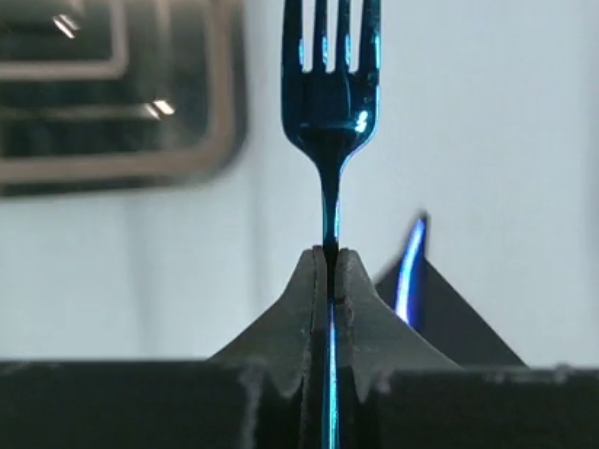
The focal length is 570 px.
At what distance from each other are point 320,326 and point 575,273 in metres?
0.334

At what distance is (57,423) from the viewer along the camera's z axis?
0.034 meters

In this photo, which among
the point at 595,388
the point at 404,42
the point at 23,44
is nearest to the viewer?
the point at 595,388

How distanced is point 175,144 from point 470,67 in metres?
0.183

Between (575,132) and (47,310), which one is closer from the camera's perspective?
(47,310)

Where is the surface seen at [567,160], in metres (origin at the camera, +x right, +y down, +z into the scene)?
(0.178, -0.042, 0.363)

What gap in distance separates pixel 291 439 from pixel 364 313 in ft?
0.171

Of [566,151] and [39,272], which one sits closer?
[39,272]

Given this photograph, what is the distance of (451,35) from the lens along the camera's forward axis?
0.335 meters

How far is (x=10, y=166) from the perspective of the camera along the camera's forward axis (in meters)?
0.292

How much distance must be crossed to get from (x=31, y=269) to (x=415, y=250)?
0.213 m

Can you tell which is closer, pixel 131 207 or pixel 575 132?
pixel 131 207

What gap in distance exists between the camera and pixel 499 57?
343 mm

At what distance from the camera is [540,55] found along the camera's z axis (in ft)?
1.145

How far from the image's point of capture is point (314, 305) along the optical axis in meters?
0.105

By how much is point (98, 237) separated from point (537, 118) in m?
0.274

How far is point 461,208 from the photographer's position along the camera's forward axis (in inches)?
13.79

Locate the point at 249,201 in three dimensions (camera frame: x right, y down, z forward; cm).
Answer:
(-2.8, -1.3, 32.2)

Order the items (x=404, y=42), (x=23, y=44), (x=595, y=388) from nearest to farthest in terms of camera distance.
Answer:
(x=595, y=388), (x=23, y=44), (x=404, y=42)

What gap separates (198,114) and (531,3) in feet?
0.721

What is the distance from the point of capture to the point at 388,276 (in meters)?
0.345

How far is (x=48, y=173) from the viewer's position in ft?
0.969

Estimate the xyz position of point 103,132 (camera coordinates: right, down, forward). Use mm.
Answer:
(-101, -48, 300)
